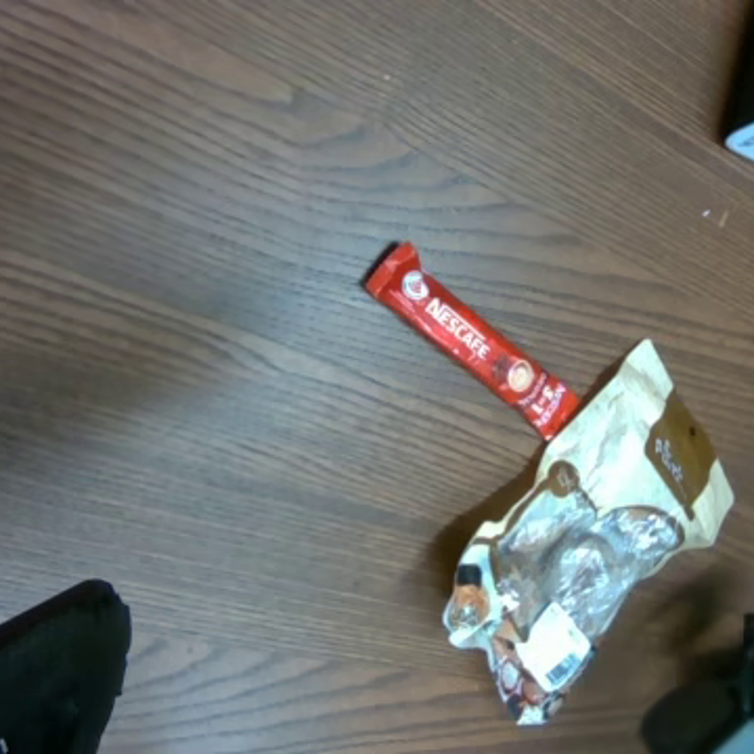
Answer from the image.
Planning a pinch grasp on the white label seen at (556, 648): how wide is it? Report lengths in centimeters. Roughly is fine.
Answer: 4 centimeters
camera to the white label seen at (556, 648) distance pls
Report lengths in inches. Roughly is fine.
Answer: 16 inches
